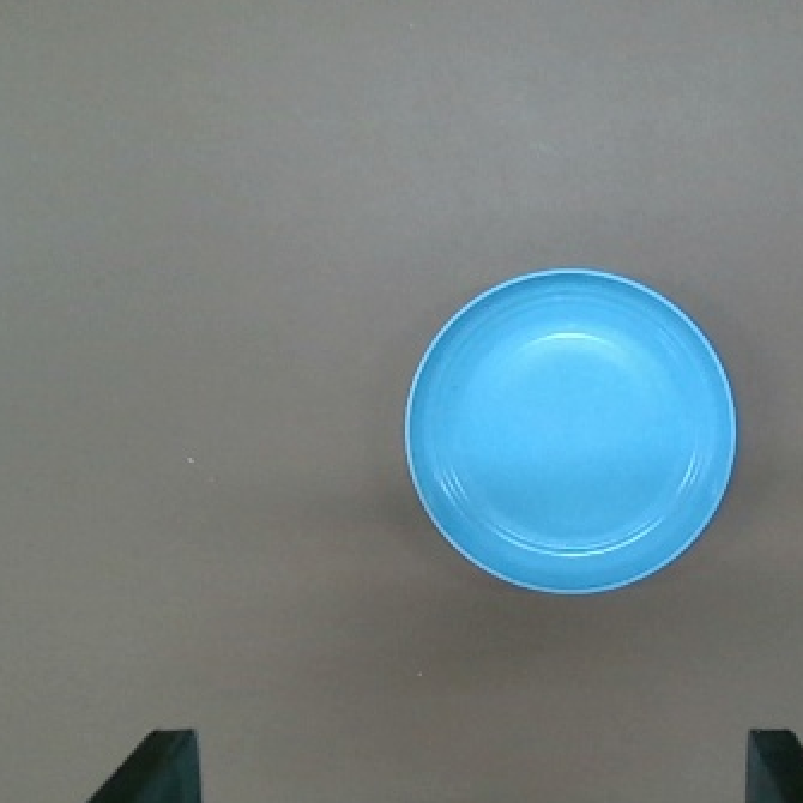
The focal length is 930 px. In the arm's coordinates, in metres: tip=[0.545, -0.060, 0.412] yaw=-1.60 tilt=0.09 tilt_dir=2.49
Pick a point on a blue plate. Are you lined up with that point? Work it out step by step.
Blue plate: pixel (571, 430)
Where the gripper would land: (553, 392)
Gap right in the image ≈ 0.011 m
Gap up in the image ≈ -0.024 m
Image right, in the arm's axes = (cos(yaw), sin(yaw)) = (cos(-1.60), sin(-1.60)) = (-0.029, -1.000)
Image up, in the arm's axes = (-sin(yaw), cos(yaw)) = (1.000, -0.029)
Move = gap right × image right + gap up × image up = 0.011 × (-0.029, -1.000) + (-0.024) × (1.000, -0.029) = (-0.024, -0.010) m
New position = tip + move = (0.545, -0.060) + (-0.024, -0.010) = (0.521, -0.070) m
Distance to move = √((-0.024)² + (-0.010)²) = 0.026 m
Lined up (within 0.02 m)? 0.026 ≥ 0.02, so no
